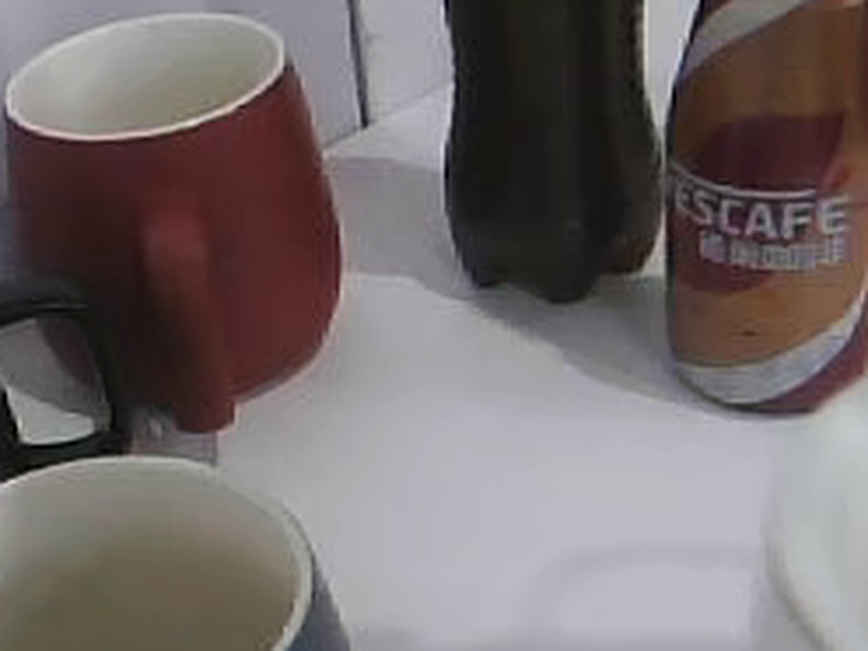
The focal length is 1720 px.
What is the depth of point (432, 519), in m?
0.42
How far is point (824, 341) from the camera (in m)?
0.42
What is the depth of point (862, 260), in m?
0.41
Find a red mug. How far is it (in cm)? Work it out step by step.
Location: (169, 187)
Opposite edges: (32, 261), (327, 183)
Size in the image = √((327 − 32)² + (261 − 183)²) = 305 px
True size ≈ 8.3 cm
Depth = focal length × true size ÷ size in the image = 1720 × 8.3 ÷ 305 = 46.8 cm
